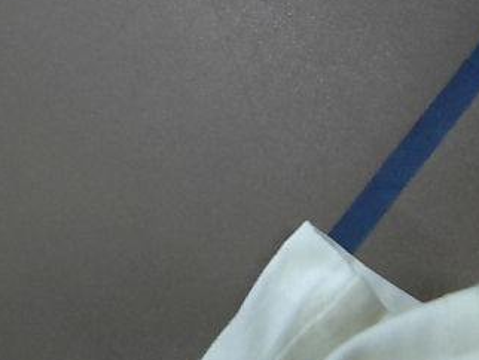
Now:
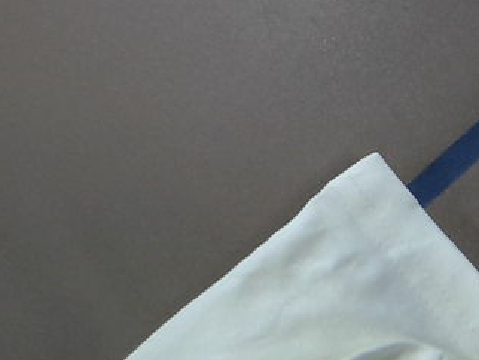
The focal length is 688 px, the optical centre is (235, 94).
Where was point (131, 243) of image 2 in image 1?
[101, 268]
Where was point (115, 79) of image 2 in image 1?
[63, 97]
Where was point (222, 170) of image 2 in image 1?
[190, 171]
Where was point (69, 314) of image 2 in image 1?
out of view
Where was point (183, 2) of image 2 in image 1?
[126, 5]
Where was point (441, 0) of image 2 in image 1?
out of view
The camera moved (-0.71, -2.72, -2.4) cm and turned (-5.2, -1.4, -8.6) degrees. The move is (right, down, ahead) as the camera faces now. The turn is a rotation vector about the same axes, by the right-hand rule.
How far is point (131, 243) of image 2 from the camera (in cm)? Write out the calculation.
Match in image 1: (101, 268)
Lens distortion: small
Without the rotation = (101, 268) rotated by (5.2, 1.4, 8.6) degrees = (101, 182)
Disparity in y = 182 - 243 = -61 px
Pixels from centre = 182 - 94 = 88 px
Depth = (focal length * move down - pixels from centre * move ahead) / disparity = (688 * (-2.72) - 88 * (-2.4)) / (-61) = (-1871.36 - (-211.2)) / (-61) = -1660.16 / (-61) = 27.2 cm
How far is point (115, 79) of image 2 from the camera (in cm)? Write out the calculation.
Match in image 1: (63, 97)
Lens distortion: small
Without the rotation = (63, 97) rotated by (5.2, 1.4, 8.6) degrees = (86, 10)
Disparity in y = 10 - 79 = -69 px
Pixels from centre = 10 - 94 = -84 px
Depth = (focal length * move down - pixels from centre * move ahead) / disparity = (688 * (-2.72) - (-84) * (-2.4)) / (-69) = (-1871.36 - 201.6) / (-69) = -2072.96 / (-69) = 30.0 cm
